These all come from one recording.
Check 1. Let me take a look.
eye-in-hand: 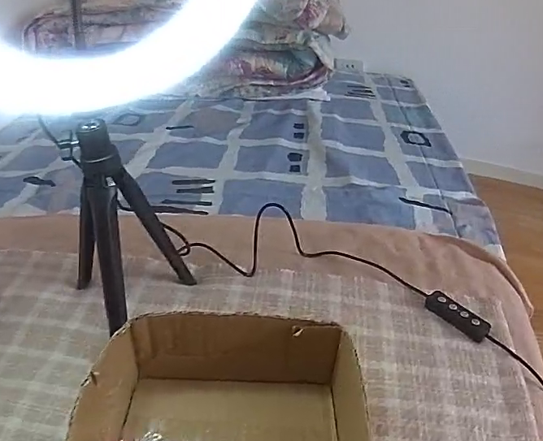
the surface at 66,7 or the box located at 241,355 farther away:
the surface at 66,7
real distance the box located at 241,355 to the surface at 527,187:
161.0 cm
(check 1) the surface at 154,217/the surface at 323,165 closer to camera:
the surface at 154,217
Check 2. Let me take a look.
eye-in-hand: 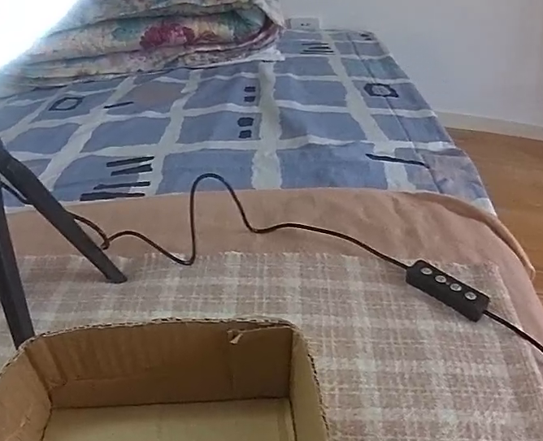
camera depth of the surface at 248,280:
39.3 cm
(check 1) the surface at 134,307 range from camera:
46.3 cm
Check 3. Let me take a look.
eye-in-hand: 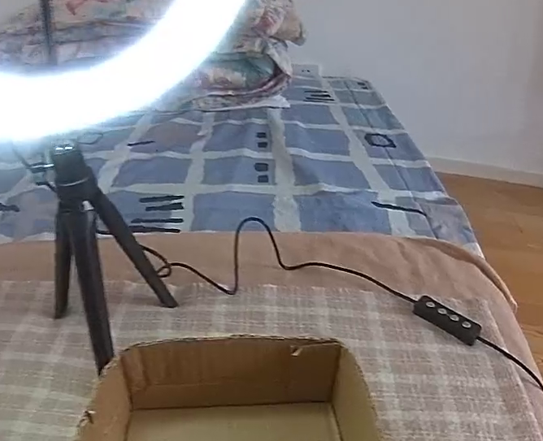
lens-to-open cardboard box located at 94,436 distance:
27.4 cm
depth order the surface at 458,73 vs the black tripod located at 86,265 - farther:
the surface at 458,73
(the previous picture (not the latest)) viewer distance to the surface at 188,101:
85.2 cm
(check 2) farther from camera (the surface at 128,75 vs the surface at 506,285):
the surface at 128,75
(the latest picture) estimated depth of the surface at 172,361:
33.7 cm
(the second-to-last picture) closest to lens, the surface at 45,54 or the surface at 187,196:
the surface at 187,196
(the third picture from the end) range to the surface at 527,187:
164.3 cm
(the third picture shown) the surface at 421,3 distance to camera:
146.6 cm
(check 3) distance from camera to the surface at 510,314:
49.5 cm
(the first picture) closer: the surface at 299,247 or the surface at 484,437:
the surface at 484,437
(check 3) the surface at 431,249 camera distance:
58.5 cm
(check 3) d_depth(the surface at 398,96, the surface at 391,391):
124.0 cm
